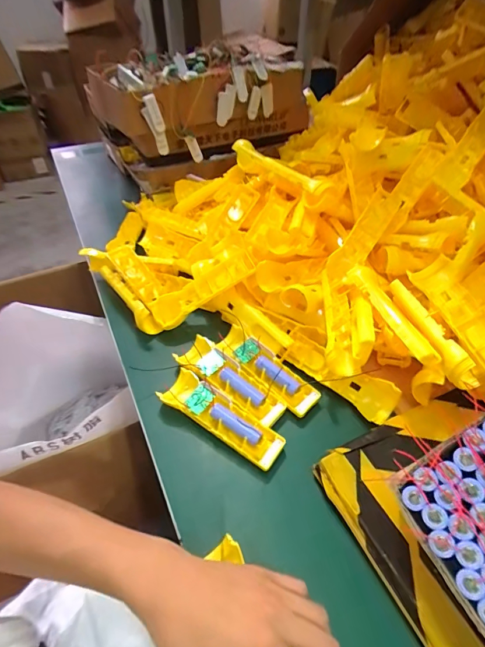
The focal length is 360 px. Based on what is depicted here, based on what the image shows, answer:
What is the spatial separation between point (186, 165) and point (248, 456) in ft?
2.137

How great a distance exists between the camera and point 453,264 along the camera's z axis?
0.470 meters

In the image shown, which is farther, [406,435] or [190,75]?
[190,75]

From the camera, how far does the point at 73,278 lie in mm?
989

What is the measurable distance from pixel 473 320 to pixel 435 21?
775 mm

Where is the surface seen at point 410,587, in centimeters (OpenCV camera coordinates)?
(14.8, 23.2, 31.7)

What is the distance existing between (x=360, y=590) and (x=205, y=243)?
49.5 centimetres

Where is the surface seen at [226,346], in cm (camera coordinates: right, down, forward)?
(-2.3, 3.4, 52.3)

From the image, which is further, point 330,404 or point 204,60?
point 204,60

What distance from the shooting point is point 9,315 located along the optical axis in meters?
0.684

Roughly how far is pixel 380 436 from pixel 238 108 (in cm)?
70.3

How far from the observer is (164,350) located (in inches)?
20.50

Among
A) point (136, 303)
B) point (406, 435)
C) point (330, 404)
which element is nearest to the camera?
point (406, 435)

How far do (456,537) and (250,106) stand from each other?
2.683 ft

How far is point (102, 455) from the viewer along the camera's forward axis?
672 millimetres

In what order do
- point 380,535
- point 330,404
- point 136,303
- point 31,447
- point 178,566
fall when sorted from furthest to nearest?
point 31,447
point 136,303
point 330,404
point 380,535
point 178,566

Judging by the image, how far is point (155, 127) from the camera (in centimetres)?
66.5

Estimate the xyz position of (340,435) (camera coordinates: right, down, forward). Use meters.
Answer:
(0.116, 0.132, 0.426)

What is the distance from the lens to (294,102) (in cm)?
84.7

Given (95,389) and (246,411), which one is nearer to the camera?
(246,411)

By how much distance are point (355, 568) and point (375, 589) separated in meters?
0.022

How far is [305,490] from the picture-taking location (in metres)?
0.381

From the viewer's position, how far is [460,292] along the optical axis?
0.445 m
